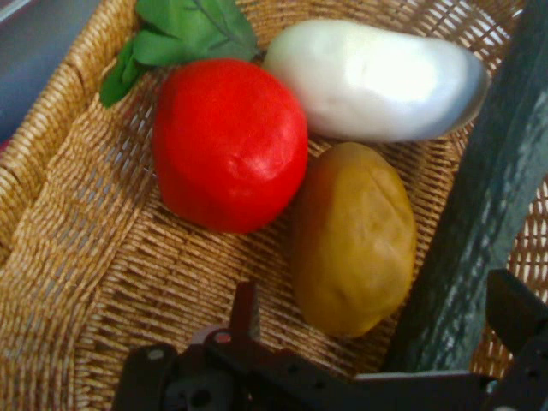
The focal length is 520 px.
How far is the point at (396, 364) from where the picture was taken? A rough figure will do. Reply in plain English. About 23 centimeters from the camera.
I'd like the distance from the camera to the point at (162, 179). A rough figure will do. Reply in plain English. Approximately 22 centimeters.
the point at (14, 246) further than 9 centimeters from cam
Write 1 for yes and 0 for no. 1
Distance of the point at (506, 187) from the lens? A rough figure will do. Reply in plain English. 23 centimeters.
Let me know the depth of the point at (505, 247). A rough figure will do. Reply in plain English. Somewhere near 23 centimeters.
How far from the camera would you say the point at (532, 175) is? A rough figure will do. Reply in plain English. It's roughly 23 centimeters from the lens.
Where along the depth axis is the point at (449, 35), counting from the camera? A rough figure will do. Reply in plain English. The depth is 30 centimeters.
